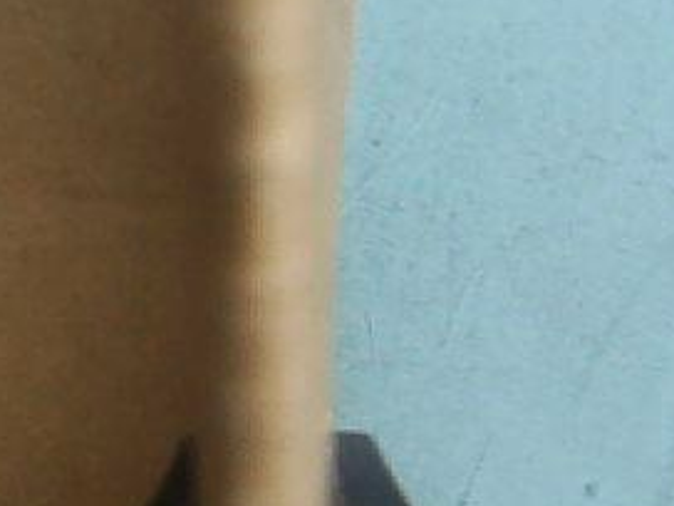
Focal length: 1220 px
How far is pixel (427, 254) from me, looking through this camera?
The z-distance from the camera to pixel (427, 254) is 36.2 centimeters.

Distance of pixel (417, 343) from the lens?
As far as I can tell, pixel (417, 343) is 35.7 centimeters from the camera.

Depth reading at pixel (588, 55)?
The depth of pixel (588, 55) is 38.0 centimeters.

